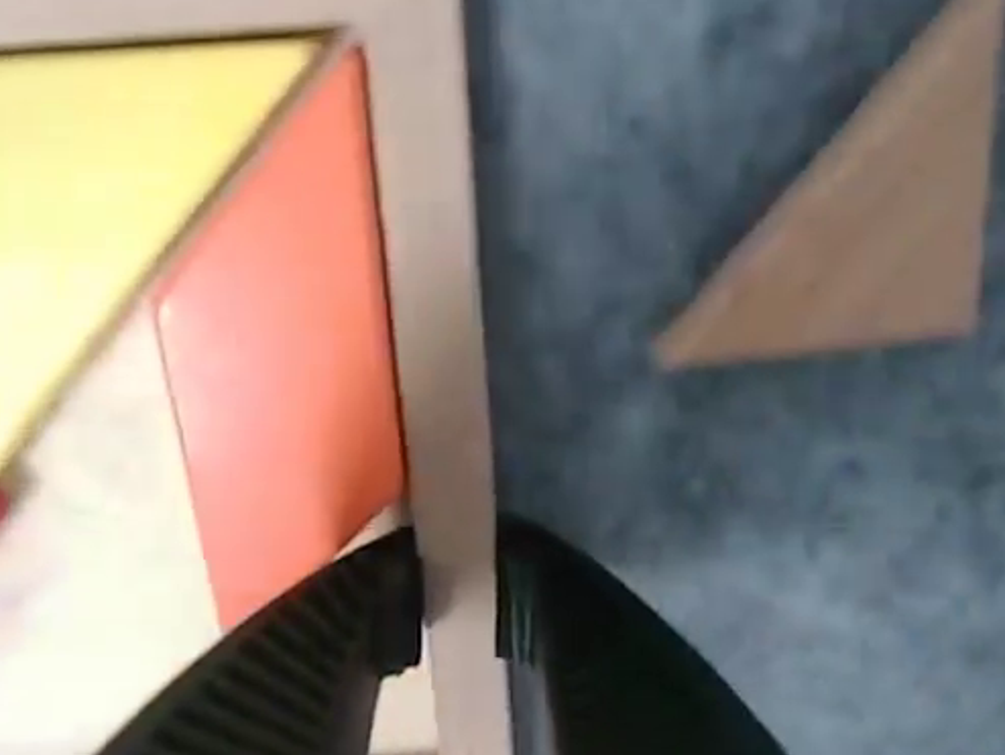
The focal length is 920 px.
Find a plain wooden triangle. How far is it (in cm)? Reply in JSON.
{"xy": [863, 237], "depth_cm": 9.3}
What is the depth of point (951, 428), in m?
0.109
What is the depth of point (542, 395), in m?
0.109
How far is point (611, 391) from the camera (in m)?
0.109
